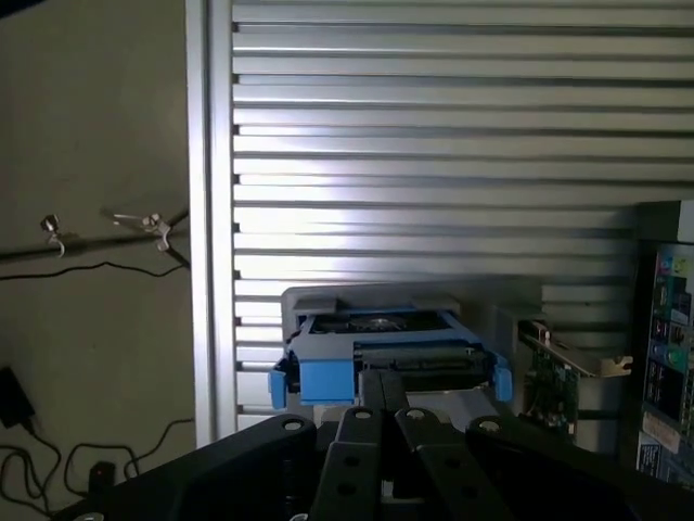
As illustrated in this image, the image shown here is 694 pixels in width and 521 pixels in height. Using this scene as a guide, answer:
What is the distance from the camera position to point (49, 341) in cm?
133.6

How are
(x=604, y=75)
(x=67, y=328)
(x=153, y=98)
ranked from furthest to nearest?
1. (x=67, y=328)
2. (x=153, y=98)
3. (x=604, y=75)

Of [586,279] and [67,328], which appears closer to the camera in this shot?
[586,279]

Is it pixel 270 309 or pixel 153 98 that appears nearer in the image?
pixel 270 309

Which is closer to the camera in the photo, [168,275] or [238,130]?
[238,130]

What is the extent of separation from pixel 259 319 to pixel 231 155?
14.1cm

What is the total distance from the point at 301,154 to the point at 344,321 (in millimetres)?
145

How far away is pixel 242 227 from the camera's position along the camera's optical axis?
36.3 centimetres

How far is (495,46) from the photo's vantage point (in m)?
0.339

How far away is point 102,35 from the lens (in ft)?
4.035

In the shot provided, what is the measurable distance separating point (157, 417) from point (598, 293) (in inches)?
52.65

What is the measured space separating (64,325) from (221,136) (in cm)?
128.3

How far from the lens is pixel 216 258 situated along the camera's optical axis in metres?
0.364

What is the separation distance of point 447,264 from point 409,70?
161mm

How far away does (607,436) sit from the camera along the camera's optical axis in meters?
0.371

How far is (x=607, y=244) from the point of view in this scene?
0.354m

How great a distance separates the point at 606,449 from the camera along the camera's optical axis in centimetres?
37.3

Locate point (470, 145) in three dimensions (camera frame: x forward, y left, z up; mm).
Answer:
(348, -101, 97)

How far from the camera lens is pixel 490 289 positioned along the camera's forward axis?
0.359 m

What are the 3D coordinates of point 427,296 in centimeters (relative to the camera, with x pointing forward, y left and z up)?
(34.5, -6.5, -2.6)

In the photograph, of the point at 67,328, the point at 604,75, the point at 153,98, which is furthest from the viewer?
the point at 67,328

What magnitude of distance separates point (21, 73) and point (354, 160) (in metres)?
1.416

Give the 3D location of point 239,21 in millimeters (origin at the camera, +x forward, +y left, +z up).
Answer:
(344, 87, 198)
